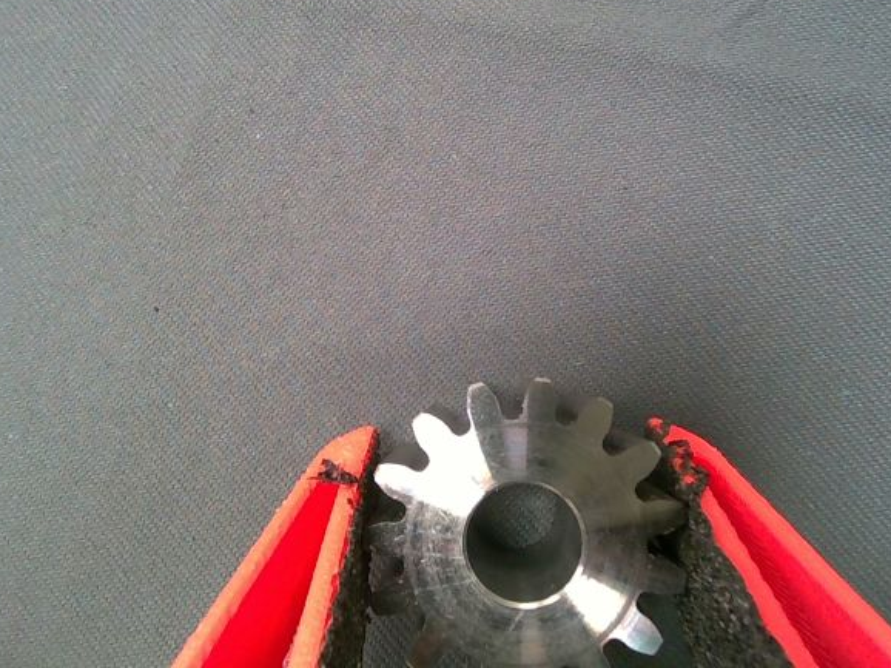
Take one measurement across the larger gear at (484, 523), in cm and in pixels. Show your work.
Physical size ≈ 4.0 cm
Edges: (379, 523), (679, 523)
Apparent size = 679 - 379 = 300 px
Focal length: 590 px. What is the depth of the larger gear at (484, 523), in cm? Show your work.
Depth = focal length * physical size / apparent size = 590 * 4.0 / 300 = 7.9 cm
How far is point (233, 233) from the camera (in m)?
0.105
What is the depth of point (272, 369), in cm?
10.1
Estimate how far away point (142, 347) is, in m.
0.102
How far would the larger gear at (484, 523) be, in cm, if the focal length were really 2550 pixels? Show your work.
Depth = focal length * physical size / apparent size = 2550 * 4.0 / 300 = 34.0 cm
